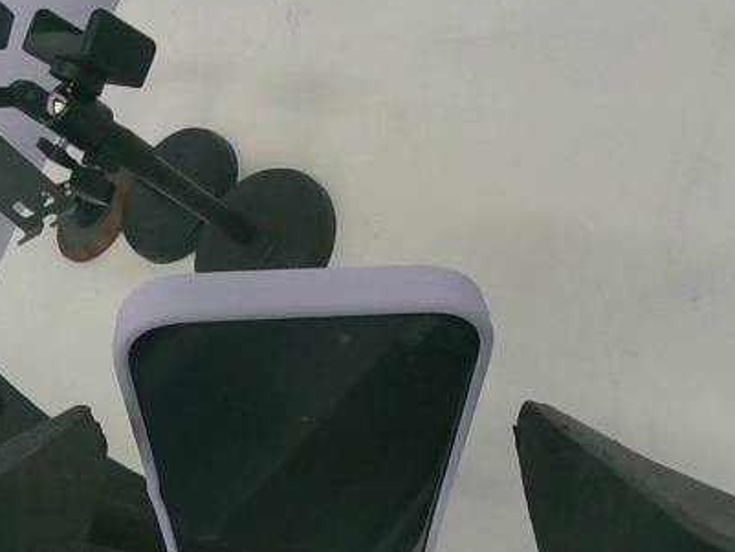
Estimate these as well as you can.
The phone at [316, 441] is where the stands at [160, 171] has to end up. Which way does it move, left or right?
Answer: right
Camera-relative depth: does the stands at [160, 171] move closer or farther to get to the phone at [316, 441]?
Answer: closer
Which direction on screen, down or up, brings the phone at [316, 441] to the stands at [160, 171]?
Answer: up
